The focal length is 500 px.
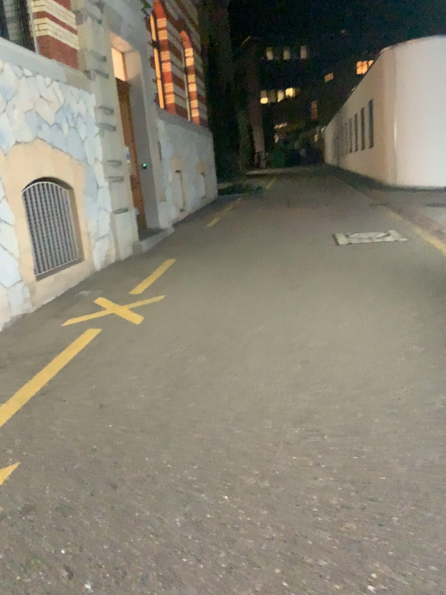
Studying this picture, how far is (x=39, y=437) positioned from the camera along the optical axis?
288 centimetres

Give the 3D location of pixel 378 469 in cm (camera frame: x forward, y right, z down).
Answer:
(235, 74, 84)

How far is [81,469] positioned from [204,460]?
63cm

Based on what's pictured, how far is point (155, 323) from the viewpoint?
4.61 m

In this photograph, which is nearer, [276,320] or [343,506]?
[343,506]

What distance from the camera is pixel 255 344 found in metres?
3.99

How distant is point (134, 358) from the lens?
3.88 metres

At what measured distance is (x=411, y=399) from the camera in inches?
116

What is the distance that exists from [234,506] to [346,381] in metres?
1.38

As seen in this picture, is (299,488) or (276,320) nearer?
(299,488)

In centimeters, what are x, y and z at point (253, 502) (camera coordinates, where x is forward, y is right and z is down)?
(219, 14, 93)

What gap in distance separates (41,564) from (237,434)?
1152 millimetres

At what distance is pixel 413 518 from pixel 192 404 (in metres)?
1.46

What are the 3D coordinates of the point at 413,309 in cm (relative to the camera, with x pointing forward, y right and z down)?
(450, 173, 16)

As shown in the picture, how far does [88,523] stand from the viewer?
2.14m

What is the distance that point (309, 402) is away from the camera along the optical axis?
9.92 feet

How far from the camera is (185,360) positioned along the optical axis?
3785 millimetres

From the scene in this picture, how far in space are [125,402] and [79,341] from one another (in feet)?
4.21

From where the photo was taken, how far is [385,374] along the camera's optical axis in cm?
331

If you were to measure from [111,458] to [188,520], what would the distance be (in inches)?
26.3
